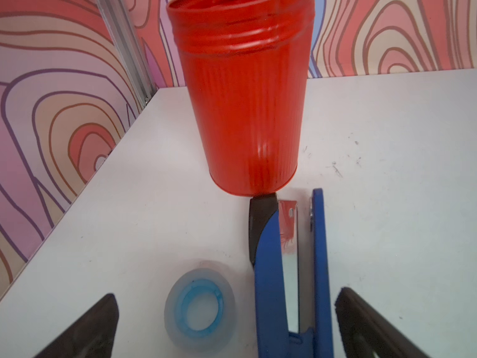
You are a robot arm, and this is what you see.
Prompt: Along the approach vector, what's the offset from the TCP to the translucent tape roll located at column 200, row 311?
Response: Close to 4.0 centimetres.

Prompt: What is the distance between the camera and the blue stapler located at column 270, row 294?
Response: It's 14.0 centimetres away.

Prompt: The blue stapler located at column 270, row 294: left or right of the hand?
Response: Should be right.

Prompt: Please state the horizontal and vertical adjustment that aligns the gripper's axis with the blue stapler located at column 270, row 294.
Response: The sideways and vertical offset from the gripper's axis to the blue stapler located at column 270, row 294 is 3.4 centimetres right and 3.5 centimetres down.

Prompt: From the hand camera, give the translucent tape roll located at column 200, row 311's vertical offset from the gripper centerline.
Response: 6.4 centimetres down.

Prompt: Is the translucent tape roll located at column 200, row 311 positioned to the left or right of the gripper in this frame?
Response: For the translucent tape roll located at column 200, row 311, it's left.

